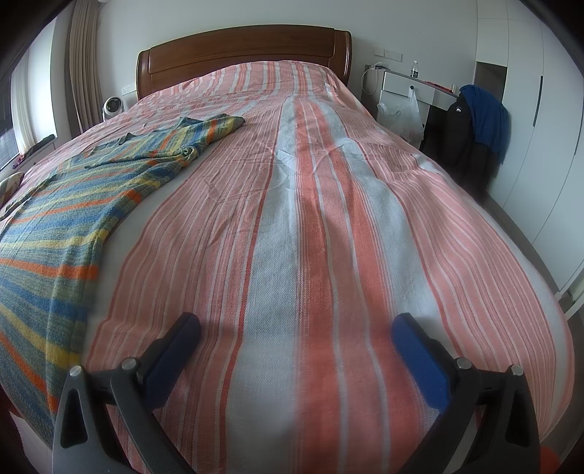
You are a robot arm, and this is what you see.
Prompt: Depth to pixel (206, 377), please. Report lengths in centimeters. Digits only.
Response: 7.4

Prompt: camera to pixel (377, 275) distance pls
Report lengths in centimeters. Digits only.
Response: 11.6

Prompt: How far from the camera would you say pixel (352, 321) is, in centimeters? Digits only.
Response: 9.7

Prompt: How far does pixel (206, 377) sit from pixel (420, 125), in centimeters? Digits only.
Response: 177.1

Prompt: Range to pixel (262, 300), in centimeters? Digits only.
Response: 10.3

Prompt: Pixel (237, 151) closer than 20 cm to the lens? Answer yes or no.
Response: No.

